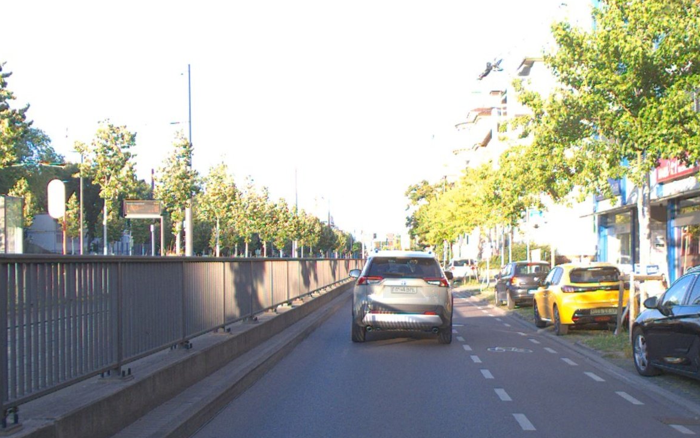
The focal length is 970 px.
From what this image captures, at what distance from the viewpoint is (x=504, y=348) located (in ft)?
56.0

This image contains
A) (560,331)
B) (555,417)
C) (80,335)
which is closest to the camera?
(80,335)

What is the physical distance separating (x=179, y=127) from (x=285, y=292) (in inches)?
899

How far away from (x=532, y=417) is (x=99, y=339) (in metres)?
4.25

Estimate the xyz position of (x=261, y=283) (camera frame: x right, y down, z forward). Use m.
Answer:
(-1.50, 1.05, 16.64)

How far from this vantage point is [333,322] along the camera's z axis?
22.9 m

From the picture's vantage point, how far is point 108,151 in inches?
1238

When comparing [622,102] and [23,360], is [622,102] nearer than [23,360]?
No

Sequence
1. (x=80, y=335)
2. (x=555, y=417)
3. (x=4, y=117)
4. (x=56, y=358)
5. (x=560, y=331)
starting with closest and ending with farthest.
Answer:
(x=56, y=358) → (x=80, y=335) → (x=555, y=417) → (x=560, y=331) → (x=4, y=117)

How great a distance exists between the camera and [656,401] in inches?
424

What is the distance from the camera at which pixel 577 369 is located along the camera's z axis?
13.9 meters

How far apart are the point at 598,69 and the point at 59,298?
11621 mm

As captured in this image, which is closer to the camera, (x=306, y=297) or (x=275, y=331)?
(x=275, y=331)

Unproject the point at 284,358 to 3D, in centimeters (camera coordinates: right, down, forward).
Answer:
(-98, 200, 1455)

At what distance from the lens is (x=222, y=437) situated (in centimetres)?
829

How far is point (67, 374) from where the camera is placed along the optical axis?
701cm

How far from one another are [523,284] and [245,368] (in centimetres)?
1907

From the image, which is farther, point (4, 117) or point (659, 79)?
point (4, 117)

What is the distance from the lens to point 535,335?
20.2 meters

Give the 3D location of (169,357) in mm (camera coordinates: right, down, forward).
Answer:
(-1879, 1374, 10210)

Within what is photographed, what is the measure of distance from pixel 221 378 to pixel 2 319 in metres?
5.40

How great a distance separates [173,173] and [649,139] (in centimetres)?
2760

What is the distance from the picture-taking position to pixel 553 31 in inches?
605
